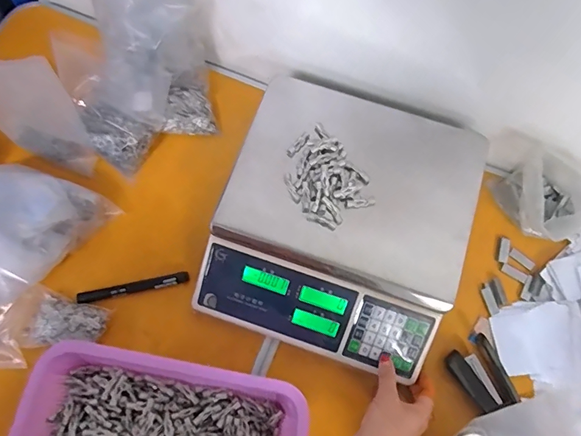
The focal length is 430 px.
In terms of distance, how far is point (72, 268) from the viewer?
0.56m

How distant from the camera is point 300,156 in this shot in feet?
1.68

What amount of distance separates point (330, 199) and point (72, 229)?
1.091ft

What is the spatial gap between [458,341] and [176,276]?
37.6 centimetres

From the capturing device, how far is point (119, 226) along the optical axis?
0.58m

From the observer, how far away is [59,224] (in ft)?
1.73

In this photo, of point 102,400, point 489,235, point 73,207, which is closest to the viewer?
point 102,400

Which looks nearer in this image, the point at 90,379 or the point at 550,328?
the point at 90,379

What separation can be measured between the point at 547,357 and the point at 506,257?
13.4cm

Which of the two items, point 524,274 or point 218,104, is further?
point 218,104

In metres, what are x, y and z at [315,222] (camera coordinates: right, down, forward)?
(0.029, 0.005, 0.495)

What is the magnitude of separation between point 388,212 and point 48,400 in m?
0.43

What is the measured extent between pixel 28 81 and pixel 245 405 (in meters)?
0.46

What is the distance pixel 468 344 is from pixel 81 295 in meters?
0.50

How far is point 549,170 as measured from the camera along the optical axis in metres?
0.58

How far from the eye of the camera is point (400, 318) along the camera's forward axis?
49.7 cm

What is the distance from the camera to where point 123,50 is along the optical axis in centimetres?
54.5

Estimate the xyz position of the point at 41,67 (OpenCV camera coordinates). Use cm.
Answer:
(-28.6, -17.2, 48.9)

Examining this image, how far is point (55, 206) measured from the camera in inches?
20.58

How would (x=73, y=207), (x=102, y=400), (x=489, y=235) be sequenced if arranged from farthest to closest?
(x=489, y=235) > (x=73, y=207) > (x=102, y=400)

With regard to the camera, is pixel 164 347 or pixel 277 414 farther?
pixel 164 347

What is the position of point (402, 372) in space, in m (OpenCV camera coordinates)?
(0.135, 0.187, 0.517)

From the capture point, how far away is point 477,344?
542mm
